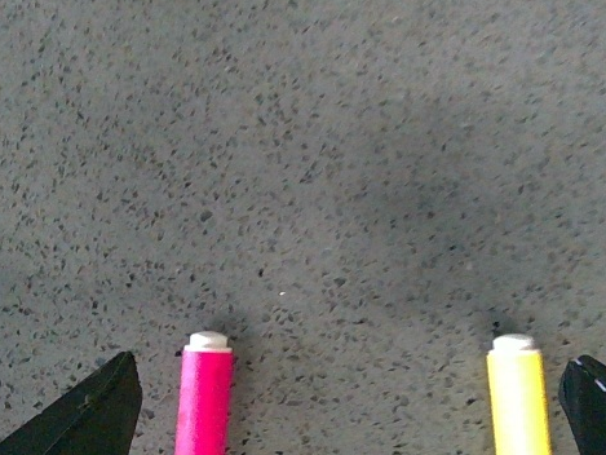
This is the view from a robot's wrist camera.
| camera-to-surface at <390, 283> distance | 169 millimeters. |
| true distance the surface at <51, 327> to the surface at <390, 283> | 116 millimeters. |
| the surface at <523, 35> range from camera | 185 millimeters. |
